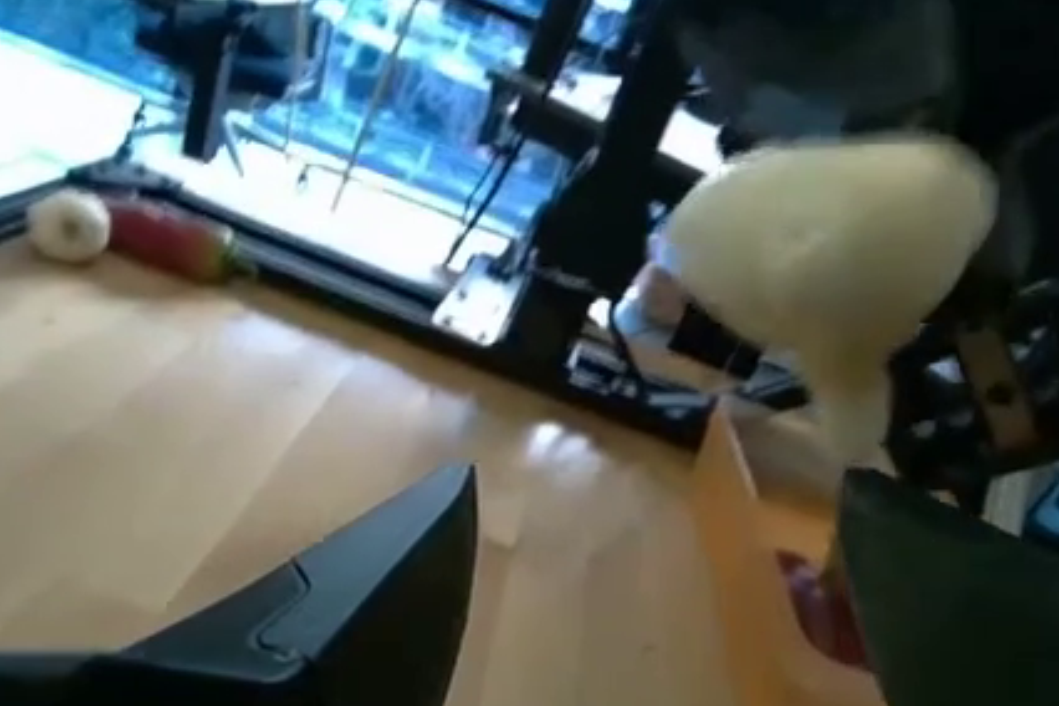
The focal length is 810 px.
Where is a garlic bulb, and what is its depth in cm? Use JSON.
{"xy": [68, 217], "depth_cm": 51.9}
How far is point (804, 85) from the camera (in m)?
0.12
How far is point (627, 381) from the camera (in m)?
0.65
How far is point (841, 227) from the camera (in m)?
0.09
